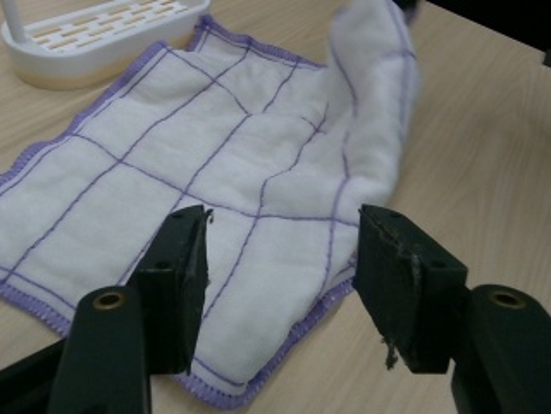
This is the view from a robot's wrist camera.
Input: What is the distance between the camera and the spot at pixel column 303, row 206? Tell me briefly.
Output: The depth is 8.7 in.
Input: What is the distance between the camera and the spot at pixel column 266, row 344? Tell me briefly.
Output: The depth is 6.6 in.
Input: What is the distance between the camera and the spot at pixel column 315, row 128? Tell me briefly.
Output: The depth is 10.6 in.
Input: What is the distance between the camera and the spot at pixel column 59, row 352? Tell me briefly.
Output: The depth is 2.5 in.
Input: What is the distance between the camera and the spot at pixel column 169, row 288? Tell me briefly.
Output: The depth is 2.7 in.
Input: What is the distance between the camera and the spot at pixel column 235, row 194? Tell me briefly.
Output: The depth is 8.6 in.
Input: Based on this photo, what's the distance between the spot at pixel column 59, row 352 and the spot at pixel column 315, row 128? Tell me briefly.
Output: It comes to 9.2 in.
